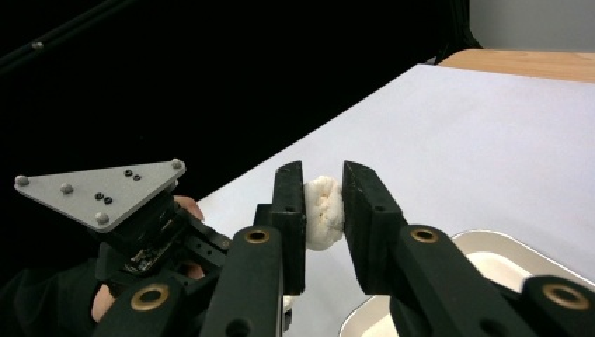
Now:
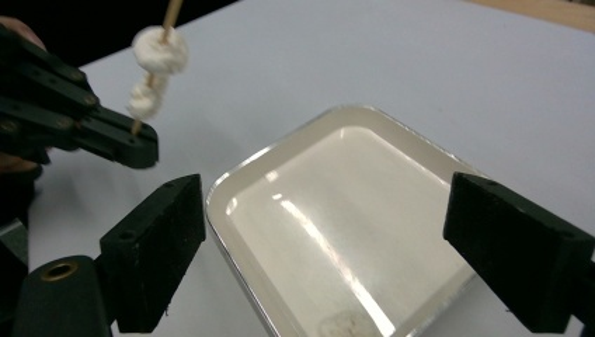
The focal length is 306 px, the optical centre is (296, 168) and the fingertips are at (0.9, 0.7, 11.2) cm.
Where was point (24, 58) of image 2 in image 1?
[191, 233]
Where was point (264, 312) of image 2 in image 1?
out of view
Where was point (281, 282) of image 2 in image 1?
out of view
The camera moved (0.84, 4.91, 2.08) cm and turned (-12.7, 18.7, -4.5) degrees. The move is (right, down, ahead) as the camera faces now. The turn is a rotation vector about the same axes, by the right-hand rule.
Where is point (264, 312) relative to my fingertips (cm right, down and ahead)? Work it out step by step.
Same point in image 1: out of view, so can't triangulate
Depth by eye ≈ 15.0 cm
Right of the camera = (x − centre x) × depth / focal length = (264 − 296) × 15.0 / 306 = -1.6 cm
Down from the camera = (y − centre y) × depth / focal length = (312 − 168) × 15.0 / 306 = 7.1 cm
Offset = (right, down, depth) − fingertips = (-1.6, 7.1, 15.0) − (0.9, 0.7, 11.2) = (-2.5, 6.4, 3.8) cm
If I closed now, would that point be between the fingertips? no
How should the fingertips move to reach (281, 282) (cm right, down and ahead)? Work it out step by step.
Same point in image 1: out of view, so can't triangulate
Depth by eye ≈ 17.7 cm
Right of the camera = (x − centre x) × depth / focal length = (281 − 296) × 17.7 / 306 = -0.9 cm
Down from the camera = (y − centre y) × depth / focal length = (282 − 168) × 17.7 / 306 = 6.6 cm
Offset = (right, down, depth) − fingertips = (-0.9, 6.6, 17.7) − (0.9, 0.7, 11.2) = (-1.8, 5.9, 6.5) cm
If I closed now, would that point be between the fingertips? no
